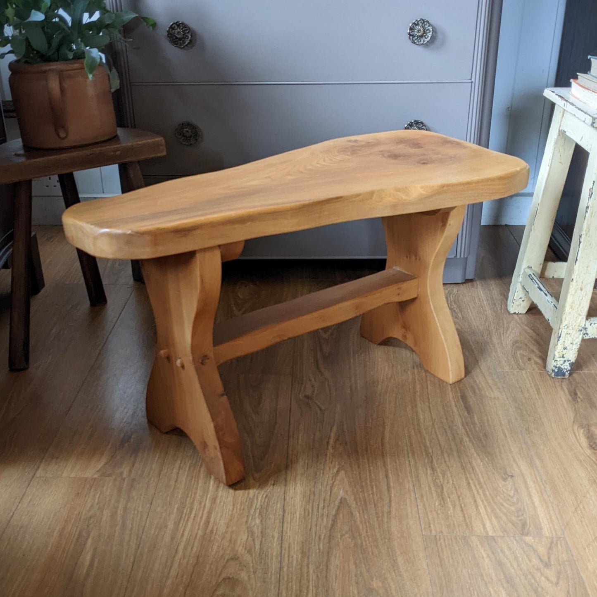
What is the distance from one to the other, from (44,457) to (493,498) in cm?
81

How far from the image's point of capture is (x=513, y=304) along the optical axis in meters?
1.72

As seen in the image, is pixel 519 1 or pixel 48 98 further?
pixel 519 1

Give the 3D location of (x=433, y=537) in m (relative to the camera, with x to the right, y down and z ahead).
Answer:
(0.21, 0.37, 1.02)

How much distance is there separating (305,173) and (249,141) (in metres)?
0.62

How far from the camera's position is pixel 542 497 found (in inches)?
43.2

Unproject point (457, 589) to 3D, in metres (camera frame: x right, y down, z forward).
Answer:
(0.23, 0.41, 0.93)

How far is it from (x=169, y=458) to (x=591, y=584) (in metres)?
0.72

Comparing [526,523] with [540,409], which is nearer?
[526,523]

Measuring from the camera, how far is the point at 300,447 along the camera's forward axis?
1226mm

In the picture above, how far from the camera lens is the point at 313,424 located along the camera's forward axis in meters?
1.29

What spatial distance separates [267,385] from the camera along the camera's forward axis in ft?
4.69

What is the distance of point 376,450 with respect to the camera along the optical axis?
47.8 inches

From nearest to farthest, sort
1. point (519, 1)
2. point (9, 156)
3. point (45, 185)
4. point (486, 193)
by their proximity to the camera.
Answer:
1. point (486, 193)
2. point (9, 156)
3. point (519, 1)
4. point (45, 185)

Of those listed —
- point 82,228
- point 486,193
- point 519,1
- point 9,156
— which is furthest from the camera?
point 519,1

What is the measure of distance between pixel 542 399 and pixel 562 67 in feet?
3.90

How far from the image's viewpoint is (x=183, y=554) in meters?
1.00

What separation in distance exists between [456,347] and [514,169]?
41 cm

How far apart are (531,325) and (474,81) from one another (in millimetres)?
628

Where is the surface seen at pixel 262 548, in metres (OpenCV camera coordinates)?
(-0.06, 0.38, 1.00)

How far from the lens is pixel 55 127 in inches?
55.1

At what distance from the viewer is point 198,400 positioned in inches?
43.8

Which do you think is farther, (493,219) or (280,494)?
(493,219)
